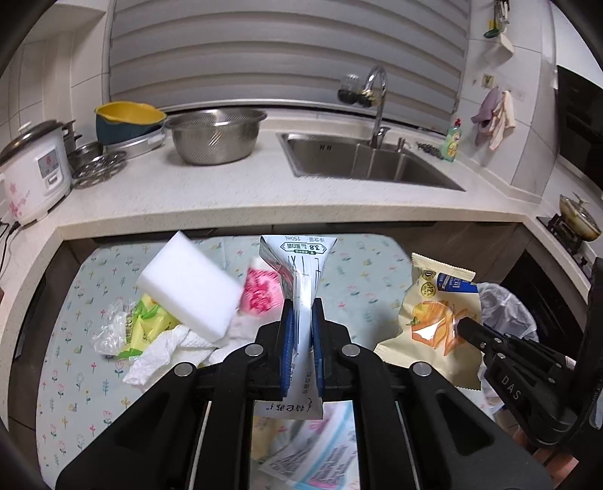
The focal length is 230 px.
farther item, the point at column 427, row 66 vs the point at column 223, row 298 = the point at column 427, row 66
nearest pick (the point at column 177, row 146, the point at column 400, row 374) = the point at column 400, row 374
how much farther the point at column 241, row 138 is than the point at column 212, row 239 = 0.089 metres
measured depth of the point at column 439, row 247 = 0.606 metres
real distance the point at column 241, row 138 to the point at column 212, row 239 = 0.261 metres
